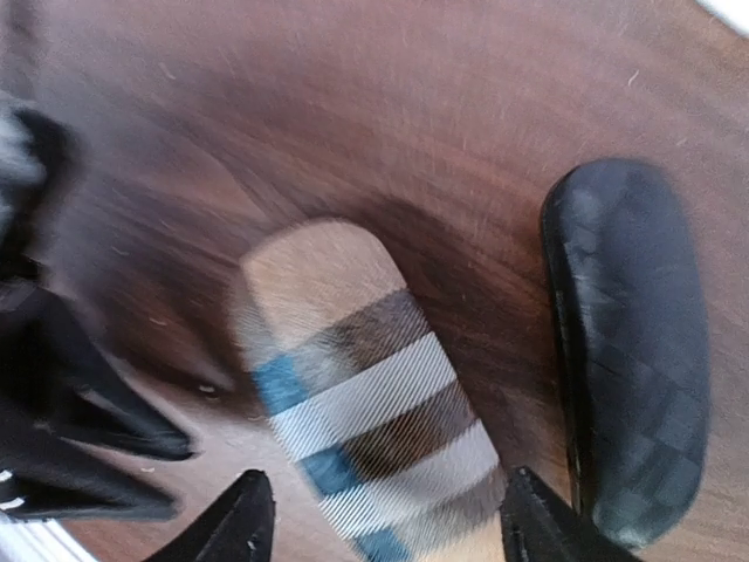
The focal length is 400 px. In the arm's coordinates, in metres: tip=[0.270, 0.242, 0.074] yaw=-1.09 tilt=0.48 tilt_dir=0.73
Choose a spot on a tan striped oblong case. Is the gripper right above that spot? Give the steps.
Tan striped oblong case: at (370, 412)
Where the gripper would land: (394, 461)
Gap right in the image ≈ -0.006 m
Gap up in the image ≈ 0.016 m
Image right, in the arm's axes = (cos(yaw), sin(yaw)) = (cos(-1.09), sin(-1.09)) = (0.462, -0.887)
Image up, in the arm's axes = (-sin(yaw), cos(yaw)) = (0.887, 0.462)
Move = gap right × image right + gap up × image up = -0.006 × (0.462, -0.887) + 0.016 × (0.887, 0.462) = (0.011, 0.013) m
Goal = tip + move = (0.270, 0.242) + (0.011, 0.013) = (0.281, 0.255) m
Length of the move = √(0.011² + 0.013²) = 0.017 m
Lined up (within 0.02 m)? 0.017 < 0.02, so yes
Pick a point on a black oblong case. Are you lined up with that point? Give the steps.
Black oblong case: at (627, 303)
Where the gripper would land: (394, 461)
Gap right in the image ≈ 0.076 m
Gap up in the image ≈ 0.046 m
Image right, in the arm's axes = (cos(yaw), sin(yaw)) = (cos(-1.09), sin(-1.09)) = (0.462, -0.887)
Image up, in the arm's axes = (-sin(yaw), cos(yaw)) = (0.887, 0.462)
Move = gap right × image right + gap up × image up = 0.076 × (0.462, -0.887) + 0.046 × (0.887, 0.462) = (0.076, -0.046) m
Goal = tip + move = (0.270, 0.242) + (0.076, -0.046) = (0.346, 0.196) m
Length of the move = √(0.076² + (-0.046)²) = 0.089 m
Lined up (within 0.02 m)? 0.089 ≥ 0.02, so no
